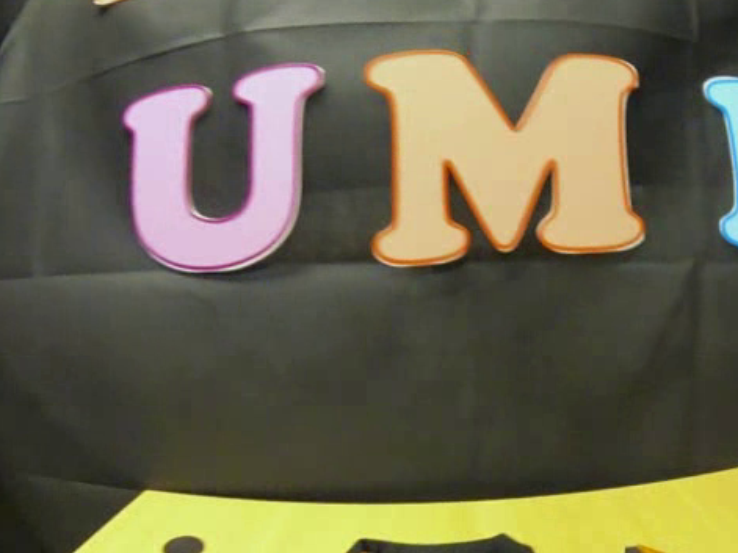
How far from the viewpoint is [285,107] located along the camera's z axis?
23.25 inches

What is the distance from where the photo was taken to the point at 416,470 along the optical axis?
1.911ft

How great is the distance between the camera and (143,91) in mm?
639

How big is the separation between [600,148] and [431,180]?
20.7cm

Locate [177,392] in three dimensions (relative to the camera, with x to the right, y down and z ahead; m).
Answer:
(-0.264, 0.165, 0.617)

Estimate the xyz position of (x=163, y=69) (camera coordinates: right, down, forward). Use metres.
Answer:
(-0.322, -0.345, 0.633)

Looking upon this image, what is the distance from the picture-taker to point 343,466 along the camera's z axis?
59.3 cm

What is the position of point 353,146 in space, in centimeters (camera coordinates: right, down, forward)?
(-2.4, -17.6, 57.9)

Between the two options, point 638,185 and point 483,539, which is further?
point 638,185

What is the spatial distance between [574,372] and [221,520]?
0.49 metres

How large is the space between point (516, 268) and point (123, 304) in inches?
20.55

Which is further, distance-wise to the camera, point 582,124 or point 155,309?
point 155,309

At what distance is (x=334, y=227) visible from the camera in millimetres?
588

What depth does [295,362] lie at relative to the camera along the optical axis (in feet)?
1.96

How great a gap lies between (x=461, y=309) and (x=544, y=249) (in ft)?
0.41

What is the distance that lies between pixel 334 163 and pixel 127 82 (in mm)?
394

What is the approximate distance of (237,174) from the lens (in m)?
0.61

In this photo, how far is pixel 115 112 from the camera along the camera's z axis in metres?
0.65

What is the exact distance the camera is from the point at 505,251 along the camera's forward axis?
0.55 metres

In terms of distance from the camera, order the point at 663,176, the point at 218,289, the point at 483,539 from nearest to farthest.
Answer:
the point at 483,539 → the point at 663,176 → the point at 218,289

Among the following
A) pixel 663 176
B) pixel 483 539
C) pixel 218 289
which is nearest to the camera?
pixel 483 539

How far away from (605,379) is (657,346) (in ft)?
0.27
